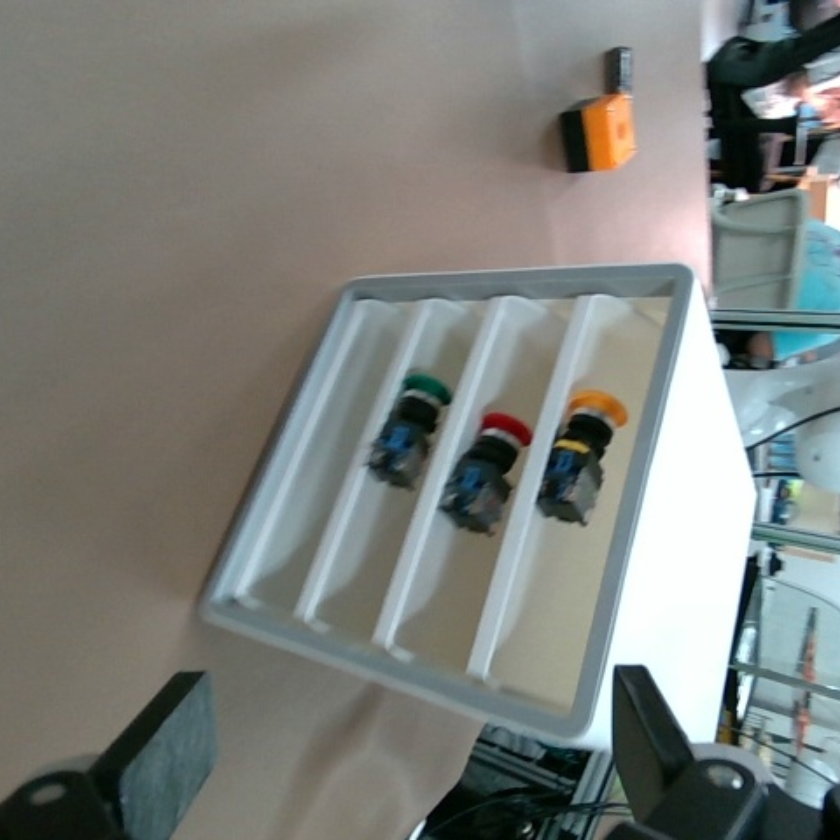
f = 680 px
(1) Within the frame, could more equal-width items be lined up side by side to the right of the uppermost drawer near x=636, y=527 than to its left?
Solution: No
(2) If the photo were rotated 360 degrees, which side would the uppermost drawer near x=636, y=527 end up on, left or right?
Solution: Right
